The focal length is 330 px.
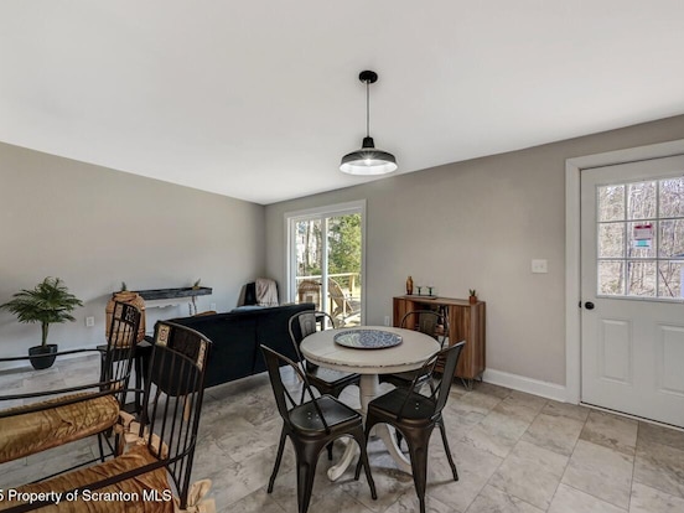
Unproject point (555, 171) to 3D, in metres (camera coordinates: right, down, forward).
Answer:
(1.93, -0.77, 2.85)

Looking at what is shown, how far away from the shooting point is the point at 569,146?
2.78 m

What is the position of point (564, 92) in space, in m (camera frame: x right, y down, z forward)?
(1.48, -1.09, 2.10)

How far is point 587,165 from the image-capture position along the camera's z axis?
8.79ft

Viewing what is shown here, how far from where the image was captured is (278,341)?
125 inches

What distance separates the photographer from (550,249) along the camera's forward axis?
2879 mm

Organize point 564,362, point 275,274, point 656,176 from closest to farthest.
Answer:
1. point 656,176
2. point 564,362
3. point 275,274

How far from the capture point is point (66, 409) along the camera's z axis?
1692 millimetres

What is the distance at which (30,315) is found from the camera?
3.85m

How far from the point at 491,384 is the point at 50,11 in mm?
4337

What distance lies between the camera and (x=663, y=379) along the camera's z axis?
238cm

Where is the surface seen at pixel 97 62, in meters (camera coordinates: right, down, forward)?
(-1.65, -1.32, 2.26)

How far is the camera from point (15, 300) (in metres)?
3.97

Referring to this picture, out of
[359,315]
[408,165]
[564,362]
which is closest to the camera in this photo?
[564,362]

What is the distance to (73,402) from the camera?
1258mm

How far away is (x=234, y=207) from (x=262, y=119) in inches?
133

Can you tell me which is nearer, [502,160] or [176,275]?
[502,160]

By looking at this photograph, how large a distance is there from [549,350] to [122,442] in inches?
127

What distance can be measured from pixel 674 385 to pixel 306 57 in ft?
11.5

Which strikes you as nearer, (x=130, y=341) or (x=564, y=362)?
(x=130, y=341)

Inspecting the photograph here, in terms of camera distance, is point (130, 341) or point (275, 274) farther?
point (275, 274)

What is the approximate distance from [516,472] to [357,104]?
2.70m

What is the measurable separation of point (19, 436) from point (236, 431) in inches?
51.0
